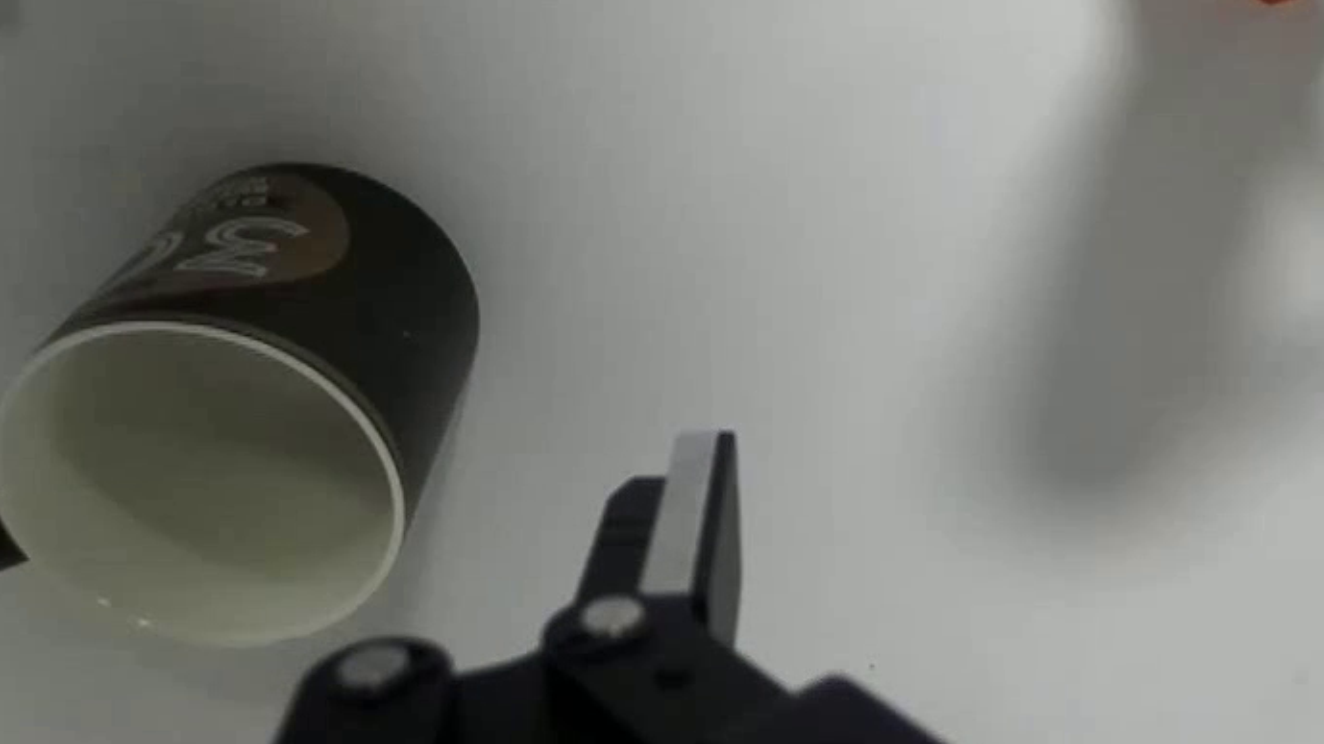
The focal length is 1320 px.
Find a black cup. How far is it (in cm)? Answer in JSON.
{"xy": [221, 418], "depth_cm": 36.4}
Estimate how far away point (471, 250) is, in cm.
36.4
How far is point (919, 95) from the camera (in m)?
0.346
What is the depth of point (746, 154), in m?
0.353
